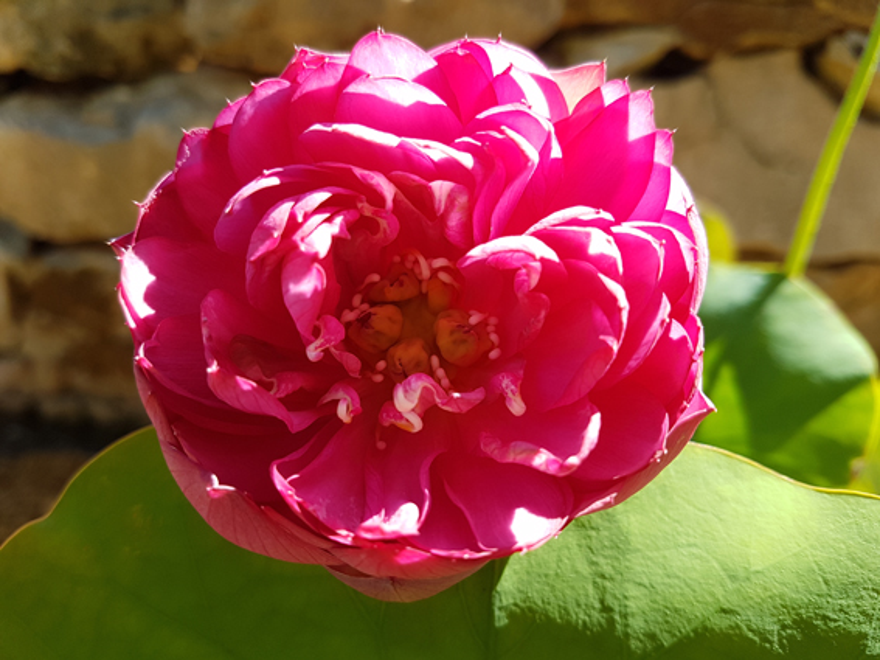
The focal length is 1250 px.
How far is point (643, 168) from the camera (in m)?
0.338
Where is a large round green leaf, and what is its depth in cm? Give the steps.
Location: (786, 376)
Edge pixels: (728, 266), (841, 485)
Span in the image = √((841 − 728)² + (485 − 266)²) = 246 px
Real span ≈ 9.3 cm
Distance = focal length × real span ÷ span in the image = 1250 × 9.3 ÷ 246 = 47.3 cm
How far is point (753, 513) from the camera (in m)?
0.358
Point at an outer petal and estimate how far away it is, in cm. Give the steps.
Location: (233, 503)
Edge pixels: (135, 375), (325, 564)
Span in the image = √((325 − 135)² + (564 − 375)²) = 268 px
Real span ≈ 6.7 cm
Distance = focal length × real span ÷ span in the image = 1250 × 6.7 ÷ 268 = 31.2 cm
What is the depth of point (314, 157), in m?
0.339
